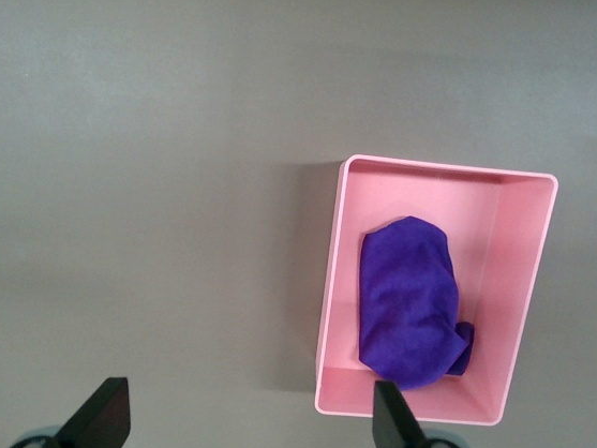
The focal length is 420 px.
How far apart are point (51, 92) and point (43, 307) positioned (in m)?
0.293

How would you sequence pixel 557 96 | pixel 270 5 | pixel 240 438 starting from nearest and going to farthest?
pixel 270 5 < pixel 557 96 < pixel 240 438

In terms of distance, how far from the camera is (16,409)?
0.596 m

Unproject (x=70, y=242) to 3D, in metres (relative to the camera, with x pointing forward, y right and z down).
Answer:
(0.552, -0.312, 0.026)

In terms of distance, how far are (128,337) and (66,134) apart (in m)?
0.289

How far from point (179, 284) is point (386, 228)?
11.58 inches

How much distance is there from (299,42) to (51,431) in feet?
2.186

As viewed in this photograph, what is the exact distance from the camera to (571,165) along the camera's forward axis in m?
0.566

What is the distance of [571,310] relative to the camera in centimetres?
60.6

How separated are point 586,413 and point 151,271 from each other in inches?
27.13

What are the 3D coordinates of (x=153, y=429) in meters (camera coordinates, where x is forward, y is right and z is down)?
(0.612, -0.222, 0.314)

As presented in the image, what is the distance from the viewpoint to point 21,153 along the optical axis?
0.528 m

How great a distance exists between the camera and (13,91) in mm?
514

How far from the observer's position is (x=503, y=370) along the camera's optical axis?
522mm

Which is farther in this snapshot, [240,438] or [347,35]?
[240,438]

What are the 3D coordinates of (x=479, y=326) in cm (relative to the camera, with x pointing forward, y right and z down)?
(58.6, 25.5, 14.5)

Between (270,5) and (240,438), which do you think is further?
(240,438)

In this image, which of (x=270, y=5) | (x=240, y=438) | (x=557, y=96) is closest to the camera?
(x=270, y=5)

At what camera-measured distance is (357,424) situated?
2.058ft

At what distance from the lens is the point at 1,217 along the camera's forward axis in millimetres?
541

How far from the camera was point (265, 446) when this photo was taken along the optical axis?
0.627 metres

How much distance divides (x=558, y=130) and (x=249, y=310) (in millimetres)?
480
